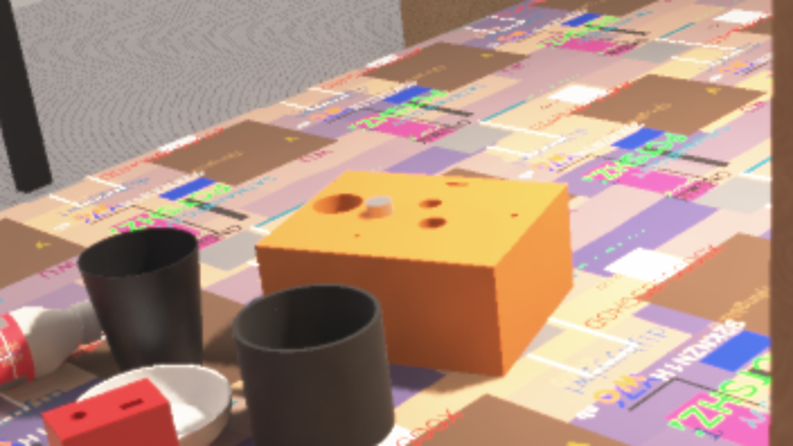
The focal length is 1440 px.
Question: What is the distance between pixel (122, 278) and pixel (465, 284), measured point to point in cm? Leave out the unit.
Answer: 21.8

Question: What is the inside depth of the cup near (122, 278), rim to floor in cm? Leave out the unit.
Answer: 8.4

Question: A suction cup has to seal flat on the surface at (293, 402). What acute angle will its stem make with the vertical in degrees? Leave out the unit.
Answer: 90

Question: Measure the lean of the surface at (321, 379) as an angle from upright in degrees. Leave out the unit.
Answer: 0

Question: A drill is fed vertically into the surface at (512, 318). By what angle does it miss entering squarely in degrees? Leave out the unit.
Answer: 90

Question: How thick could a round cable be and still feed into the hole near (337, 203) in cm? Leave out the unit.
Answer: 3.6

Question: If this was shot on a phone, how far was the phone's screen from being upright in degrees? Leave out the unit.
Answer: 22

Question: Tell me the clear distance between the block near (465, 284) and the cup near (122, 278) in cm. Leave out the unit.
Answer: 3.7

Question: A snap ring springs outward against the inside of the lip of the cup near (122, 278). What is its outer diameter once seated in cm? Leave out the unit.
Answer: 7.9

